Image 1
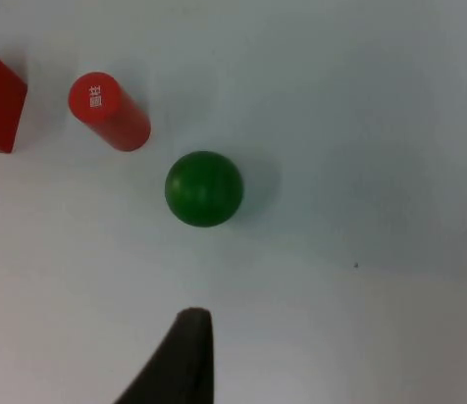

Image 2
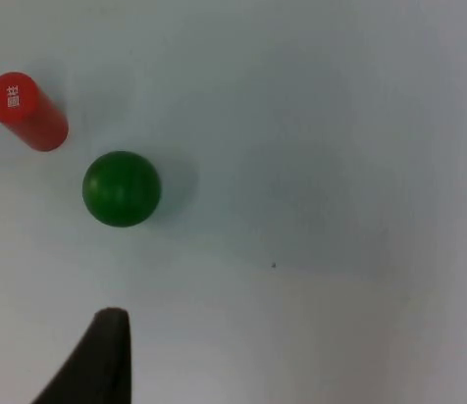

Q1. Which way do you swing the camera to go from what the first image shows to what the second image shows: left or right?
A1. right

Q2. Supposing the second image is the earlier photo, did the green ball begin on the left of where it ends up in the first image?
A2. yes

